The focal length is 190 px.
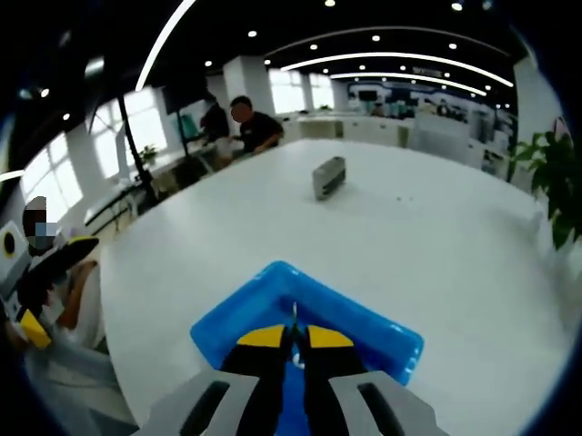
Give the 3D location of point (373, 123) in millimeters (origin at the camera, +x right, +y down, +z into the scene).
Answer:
(1013, -1384, 2009)

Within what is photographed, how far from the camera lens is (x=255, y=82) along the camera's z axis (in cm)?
299.0

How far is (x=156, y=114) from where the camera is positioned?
8.633 feet

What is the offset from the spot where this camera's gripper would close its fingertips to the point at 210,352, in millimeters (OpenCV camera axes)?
(-76, 43, 9)

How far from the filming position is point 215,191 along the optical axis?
0.564 meters

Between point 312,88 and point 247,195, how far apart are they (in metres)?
6.411

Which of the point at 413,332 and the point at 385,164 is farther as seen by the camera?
the point at 385,164

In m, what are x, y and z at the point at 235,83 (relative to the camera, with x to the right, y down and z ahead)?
(-1.178, -3.046, 2.902)

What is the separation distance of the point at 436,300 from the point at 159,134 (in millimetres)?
4493

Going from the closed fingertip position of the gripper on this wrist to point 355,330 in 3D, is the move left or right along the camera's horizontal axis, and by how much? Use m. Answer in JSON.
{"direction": "right", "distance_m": 0.054}

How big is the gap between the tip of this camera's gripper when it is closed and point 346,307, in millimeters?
51

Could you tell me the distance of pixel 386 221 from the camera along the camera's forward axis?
0.324 metres

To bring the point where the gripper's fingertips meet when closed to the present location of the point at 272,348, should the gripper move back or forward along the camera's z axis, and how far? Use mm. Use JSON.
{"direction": "back", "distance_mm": 50}

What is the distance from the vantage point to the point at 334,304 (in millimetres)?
164

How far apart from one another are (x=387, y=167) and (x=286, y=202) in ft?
1.227

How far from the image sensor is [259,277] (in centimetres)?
19.3

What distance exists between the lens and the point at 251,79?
2880 millimetres

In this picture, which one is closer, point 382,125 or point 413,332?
point 413,332

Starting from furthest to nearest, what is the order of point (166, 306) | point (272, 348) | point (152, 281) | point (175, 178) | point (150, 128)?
point (150, 128) → point (175, 178) → point (152, 281) → point (166, 306) → point (272, 348)

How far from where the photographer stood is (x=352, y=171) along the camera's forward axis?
0.546m

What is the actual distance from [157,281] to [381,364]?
0.352 m

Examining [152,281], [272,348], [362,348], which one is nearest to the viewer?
[272,348]

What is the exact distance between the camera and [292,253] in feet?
0.957

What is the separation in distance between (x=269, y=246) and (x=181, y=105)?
172.4 cm

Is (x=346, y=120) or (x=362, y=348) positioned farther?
(x=346, y=120)

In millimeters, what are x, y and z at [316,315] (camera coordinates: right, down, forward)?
(26, 89, 195)

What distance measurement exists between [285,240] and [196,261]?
161 mm
